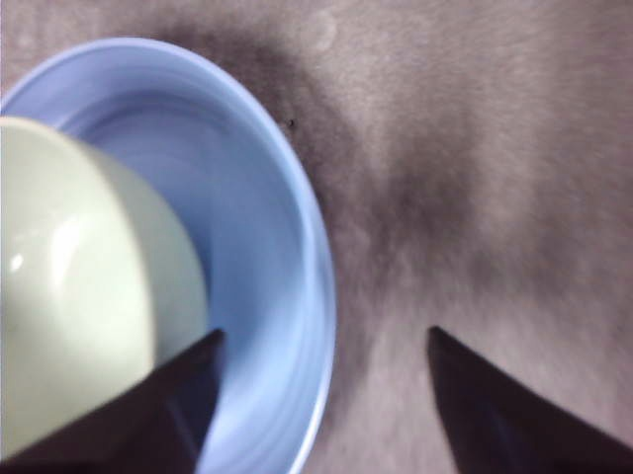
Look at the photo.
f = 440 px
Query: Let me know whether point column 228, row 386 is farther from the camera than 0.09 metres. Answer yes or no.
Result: yes
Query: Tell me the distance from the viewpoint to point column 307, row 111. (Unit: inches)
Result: around 6.7 inches
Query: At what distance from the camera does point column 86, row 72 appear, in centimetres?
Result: around 19.0 centimetres
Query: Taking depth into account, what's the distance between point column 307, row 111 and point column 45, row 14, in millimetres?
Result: around 160 millimetres
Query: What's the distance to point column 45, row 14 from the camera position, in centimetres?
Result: around 22.6 centimetres
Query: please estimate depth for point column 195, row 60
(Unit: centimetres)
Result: around 16.4 centimetres
